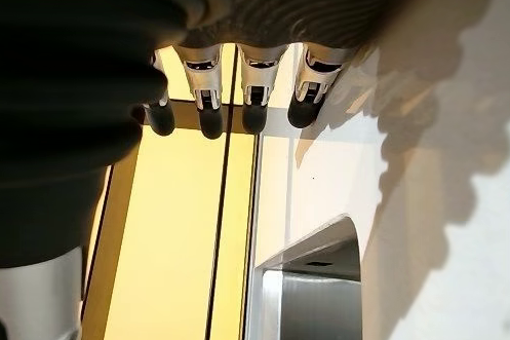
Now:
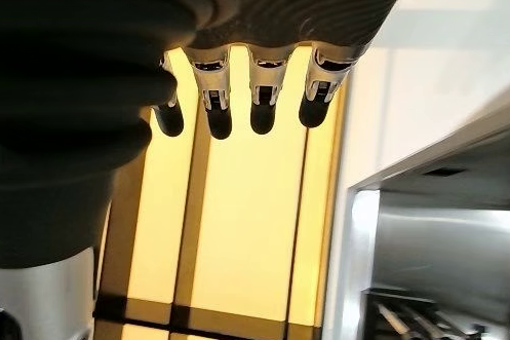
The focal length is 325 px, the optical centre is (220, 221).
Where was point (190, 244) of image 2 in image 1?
[93, 331]
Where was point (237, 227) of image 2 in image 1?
[147, 309]
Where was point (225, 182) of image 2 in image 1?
[136, 259]
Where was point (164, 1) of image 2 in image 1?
on the gripper
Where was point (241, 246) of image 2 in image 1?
[151, 329]
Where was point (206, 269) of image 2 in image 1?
out of view
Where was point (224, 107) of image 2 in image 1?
on the gripper
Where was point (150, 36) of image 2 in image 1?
on the gripper
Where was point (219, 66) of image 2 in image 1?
on the gripper
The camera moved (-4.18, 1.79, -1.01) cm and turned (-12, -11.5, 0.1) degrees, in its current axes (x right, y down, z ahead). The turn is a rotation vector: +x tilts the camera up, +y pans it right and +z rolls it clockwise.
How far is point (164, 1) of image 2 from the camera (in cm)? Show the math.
In image 1: it moves with the camera, so can't triangulate
Depth by eye: about 5.2 cm
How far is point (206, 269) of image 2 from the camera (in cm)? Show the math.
In image 1: out of view, so can't triangulate
Depth by eye: about 65.0 cm
